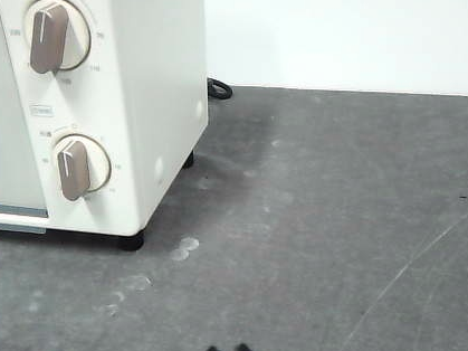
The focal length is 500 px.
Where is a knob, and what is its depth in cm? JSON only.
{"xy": [56, 28], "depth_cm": 25.3}
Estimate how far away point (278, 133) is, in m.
0.556
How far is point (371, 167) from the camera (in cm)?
48.4
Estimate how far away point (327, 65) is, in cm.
66.5
